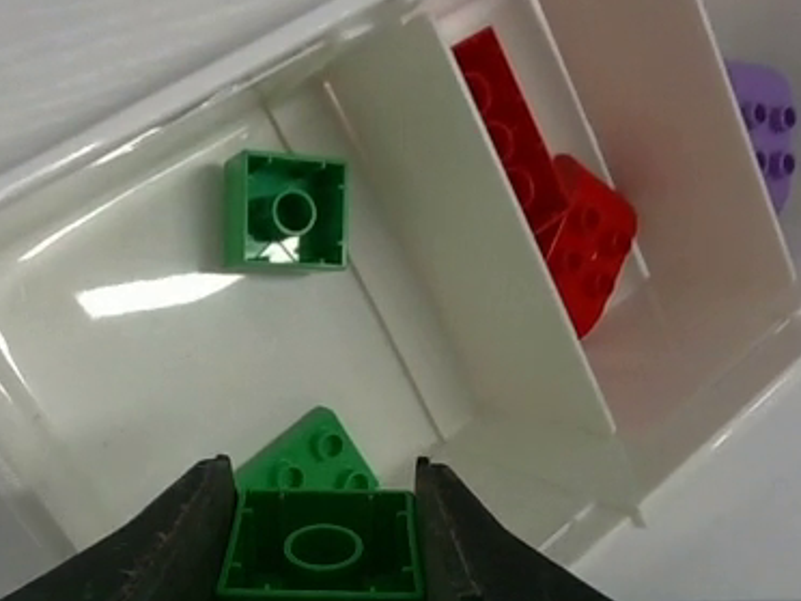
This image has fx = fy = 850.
**Image-space vertical direction of the white tray at <59, 309> relative to the small green plastic toy brick at <283, 197>: up or down?**
down

**From the gripper's fingertips, which is farther away: the purple brick at <763, 89> or the green lego at <313, 455>?**
the purple brick

**Given that the purple brick at <763, 89> won't move, must the small green plastic toy brick at <283, 197> go left or right to reach it?**
right

**The gripper should line up with the white tray at <59, 309>; which way should it move sideways?**
left

